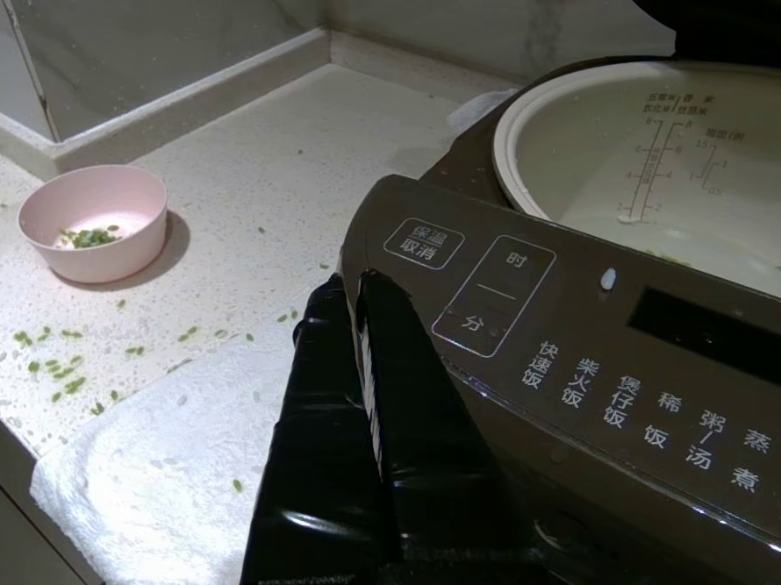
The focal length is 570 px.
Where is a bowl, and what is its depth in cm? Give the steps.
Position in the image: (105, 198)
Edges: (18, 224), (165, 224)
Size in the image = 165 − 18 = 147 px
Actual size ≈ 11.9 cm
Distance from the camera = focal length × actual size ÷ size in the image = 570 × 11.9 ÷ 147 = 46.1 cm
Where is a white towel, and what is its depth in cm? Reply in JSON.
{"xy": [136, 492], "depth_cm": 32.3}
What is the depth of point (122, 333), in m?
0.417
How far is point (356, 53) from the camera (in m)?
0.723
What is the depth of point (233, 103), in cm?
65.6
